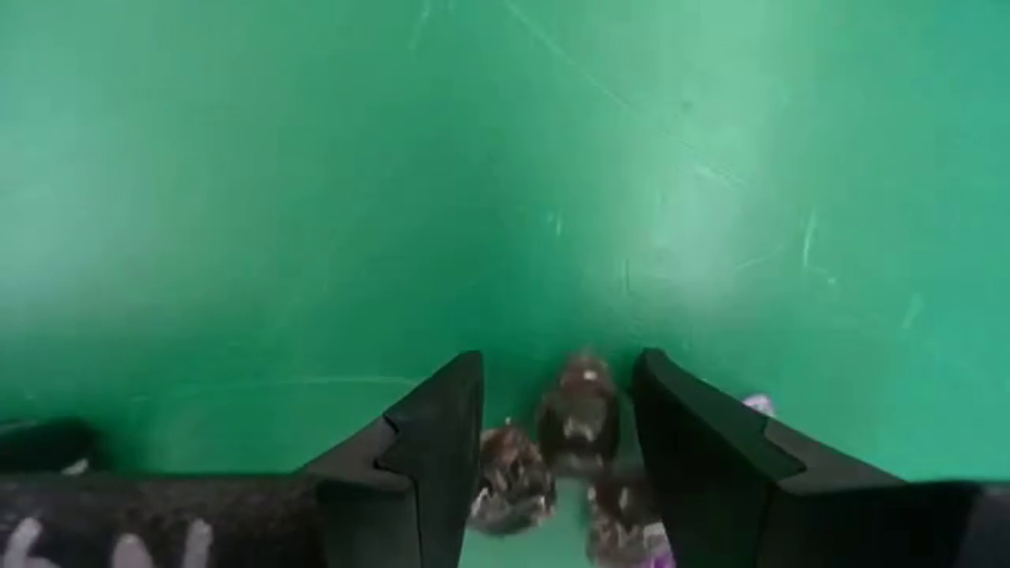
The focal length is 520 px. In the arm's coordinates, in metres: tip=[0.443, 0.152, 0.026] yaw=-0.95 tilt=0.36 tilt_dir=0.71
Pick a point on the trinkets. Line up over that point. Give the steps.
Trinkets: pixel (576, 414)
Spot straight below the gripper: (561, 373)
Offset right in the image ≈ 0.002 m
Offset up in the image ≈ -0.008 m
Image right, in the arm's axes = (cos(yaw), sin(yaw)) = (cos(-0.95), sin(-0.95)) = (0.582, -0.813)
Image up, in the arm's axes = (-sin(yaw), cos(yaw)) = (0.813, 0.582)
Move = offset right × image right + offset up × image up = 0.002 × (0.582, -0.813) + (-0.008) × (0.813, 0.582) = (-0.005, -0.006) m
New position = tip + move = (0.443, 0.152) + (-0.005, -0.006) = (0.438, 0.146) m
Distance to move = √((-0.005)² + (-0.006)²) = 0.008 m
Lined up before moving (within 0.02 m)? 0.008 < 0.02, so yes
